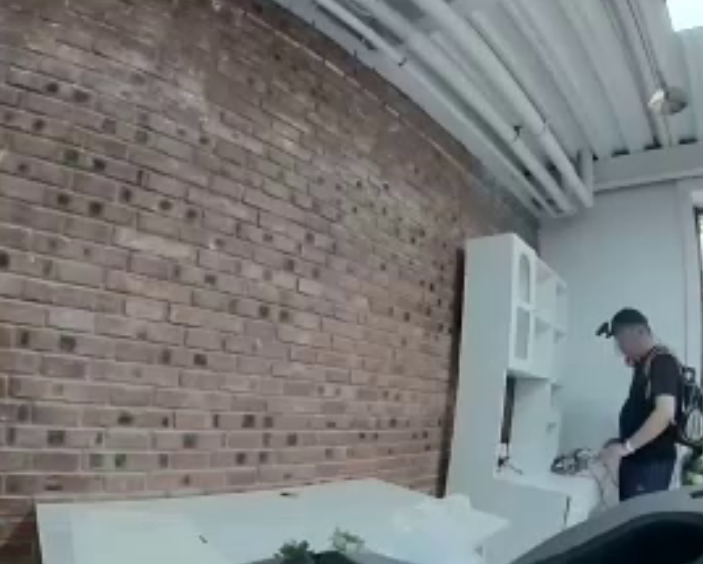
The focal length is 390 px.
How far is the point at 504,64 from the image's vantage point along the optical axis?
2.19 m

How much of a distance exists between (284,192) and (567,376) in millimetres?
2578

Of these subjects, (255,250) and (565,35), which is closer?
(255,250)

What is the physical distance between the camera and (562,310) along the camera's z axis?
2677mm

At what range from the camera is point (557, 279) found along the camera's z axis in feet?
8.57

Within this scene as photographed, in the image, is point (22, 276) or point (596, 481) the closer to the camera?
point (22, 276)

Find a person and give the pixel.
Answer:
(654, 400)

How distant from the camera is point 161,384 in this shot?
100.0 centimetres

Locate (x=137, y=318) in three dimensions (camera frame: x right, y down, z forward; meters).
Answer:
(-0.577, 0.085, 0.983)

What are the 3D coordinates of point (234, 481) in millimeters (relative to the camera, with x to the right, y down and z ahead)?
(-366, 626, 1110)

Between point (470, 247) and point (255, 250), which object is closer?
point (255, 250)

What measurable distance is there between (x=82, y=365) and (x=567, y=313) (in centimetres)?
297.9

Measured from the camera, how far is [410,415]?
70.81 inches

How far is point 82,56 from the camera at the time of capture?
0.95 meters

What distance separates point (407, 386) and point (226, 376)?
939 millimetres

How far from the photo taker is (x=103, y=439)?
85.8 centimetres

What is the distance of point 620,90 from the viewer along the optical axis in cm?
227.5

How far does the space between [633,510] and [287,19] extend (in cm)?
187.4
